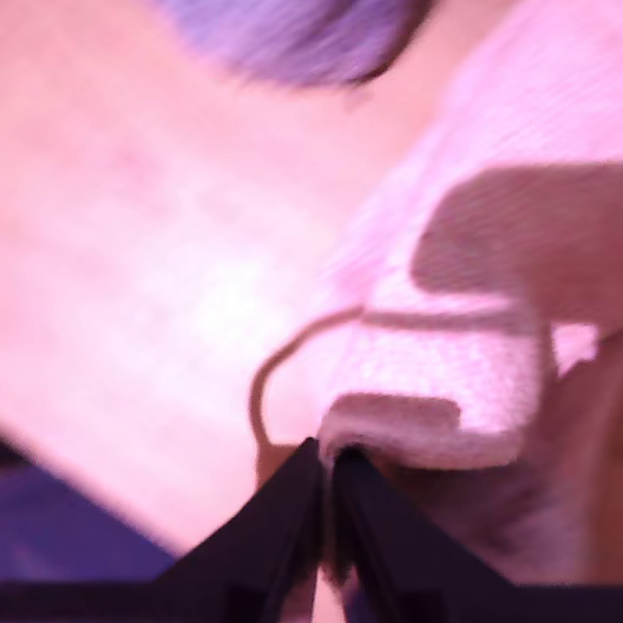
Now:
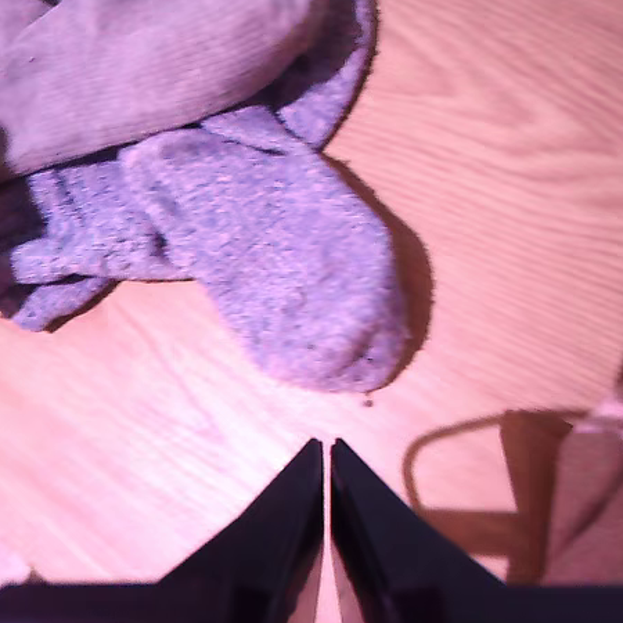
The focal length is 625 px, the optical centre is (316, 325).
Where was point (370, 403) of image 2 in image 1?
[352, 107]
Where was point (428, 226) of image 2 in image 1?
out of view
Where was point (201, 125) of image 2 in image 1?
out of view
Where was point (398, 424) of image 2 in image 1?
[392, 133]
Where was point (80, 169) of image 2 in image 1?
out of view
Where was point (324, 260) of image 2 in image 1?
out of view
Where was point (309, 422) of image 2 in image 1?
[269, 142]
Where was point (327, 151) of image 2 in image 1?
out of view
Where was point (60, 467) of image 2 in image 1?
out of view
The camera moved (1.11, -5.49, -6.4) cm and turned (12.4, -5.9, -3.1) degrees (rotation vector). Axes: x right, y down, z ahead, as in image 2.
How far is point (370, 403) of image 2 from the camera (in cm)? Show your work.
Same point in image 1: (352, 107)
Lens distortion: small
Corrected for the turn = (352, 107) rotated by (-12.4, 5.9, 3.1) degrees = (422, 252)
Shift in y = 252 − 403 = -151 px
Pixels from centre = 252 − 325 = -73 px
Depth = (focal length × move down − pixels from centre × move ahead) ÷ shift = (625 × (-5.49) − (-73) × (-6.4)) ÷ (-151) = (-3431.25 − 467.2) ÷ (-151) = -3898.45 ÷ (-151) = 25.8 cm
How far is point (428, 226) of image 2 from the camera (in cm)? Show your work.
Same point in image 1: out of view, so can't triangulate
Depth ≈ 26.7 cm
